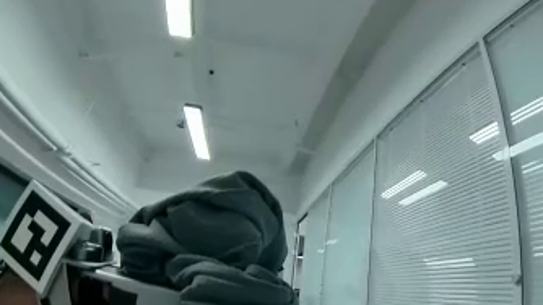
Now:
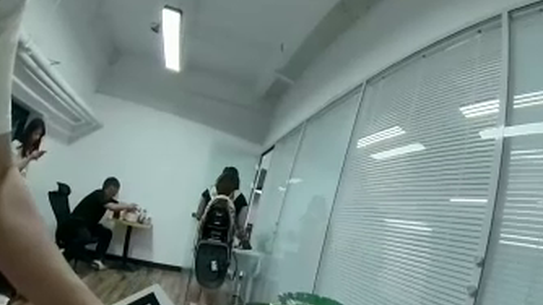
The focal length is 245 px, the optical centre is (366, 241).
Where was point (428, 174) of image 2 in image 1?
[454, 207]
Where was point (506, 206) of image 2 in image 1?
[531, 220]
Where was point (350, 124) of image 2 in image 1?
[371, 178]
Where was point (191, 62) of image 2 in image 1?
[218, 150]
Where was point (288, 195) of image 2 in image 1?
[327, 256]
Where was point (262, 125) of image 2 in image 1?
[294, 196]
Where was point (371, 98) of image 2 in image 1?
[385, 150]
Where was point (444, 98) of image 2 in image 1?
[450, 133]
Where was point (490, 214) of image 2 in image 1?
[516, 231]
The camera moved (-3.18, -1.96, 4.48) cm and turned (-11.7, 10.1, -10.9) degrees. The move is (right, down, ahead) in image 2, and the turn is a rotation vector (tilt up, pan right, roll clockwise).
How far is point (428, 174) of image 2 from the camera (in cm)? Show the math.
Match in image 1: (454, 207)
Lens distortion: small
With the camera's turn undone = (454, 207) rotated by (11.7, -10.1, 10.9) degrees = (420, 171)
Disparity in x = 420 − 428 = -8 px, too small to triangulate
Depth ≈ 105.1 cm
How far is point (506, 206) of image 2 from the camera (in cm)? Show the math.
Match in image 1: (531, 220)
Lens distortion: too large to triangulate
Depth ≈ 76.1 cm
